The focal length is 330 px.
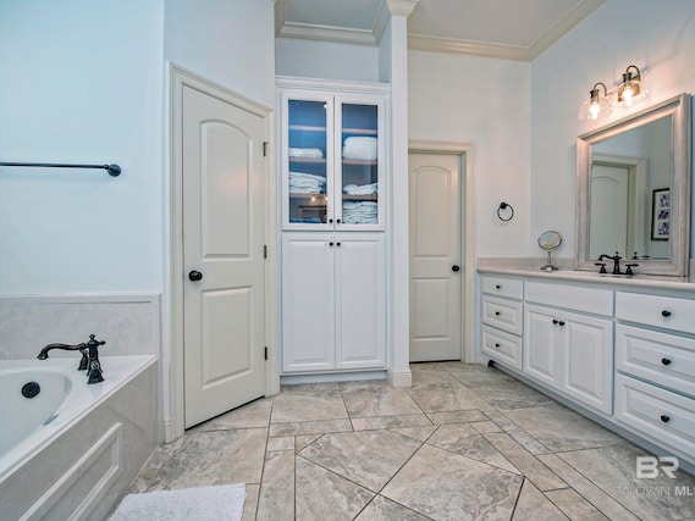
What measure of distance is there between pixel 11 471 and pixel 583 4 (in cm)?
392

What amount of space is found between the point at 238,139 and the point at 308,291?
1.13m

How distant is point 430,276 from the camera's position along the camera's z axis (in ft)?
9.93

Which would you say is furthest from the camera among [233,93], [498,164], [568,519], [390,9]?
[498,164]

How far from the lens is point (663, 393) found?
152 centimetres

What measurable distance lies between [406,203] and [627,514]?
1.92m

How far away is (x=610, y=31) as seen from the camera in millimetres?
2333

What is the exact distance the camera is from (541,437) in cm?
177

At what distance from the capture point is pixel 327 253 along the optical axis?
2.46 meters

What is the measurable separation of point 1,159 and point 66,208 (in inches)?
14.9

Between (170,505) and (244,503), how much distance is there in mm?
285

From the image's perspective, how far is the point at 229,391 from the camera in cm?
202

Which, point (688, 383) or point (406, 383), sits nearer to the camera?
point (688, 383)

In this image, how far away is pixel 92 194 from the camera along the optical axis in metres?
1.70

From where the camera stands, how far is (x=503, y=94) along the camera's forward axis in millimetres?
3024

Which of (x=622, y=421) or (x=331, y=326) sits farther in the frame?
(x=331, y=326)

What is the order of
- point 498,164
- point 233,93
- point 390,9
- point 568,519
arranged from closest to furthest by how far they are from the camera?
point 568,519 → point 233,93 → point 390,9 → point 498,164

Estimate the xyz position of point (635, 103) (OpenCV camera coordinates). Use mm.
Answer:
(1871, -1024, 2159)

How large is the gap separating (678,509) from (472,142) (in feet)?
8.67

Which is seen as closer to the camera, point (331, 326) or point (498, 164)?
point (331, 326)

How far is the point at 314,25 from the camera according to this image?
2.67 meters

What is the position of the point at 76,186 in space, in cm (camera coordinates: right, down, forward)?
(-141, -39, 169)

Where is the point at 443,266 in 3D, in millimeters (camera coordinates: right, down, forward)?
(886, 56, 3036)
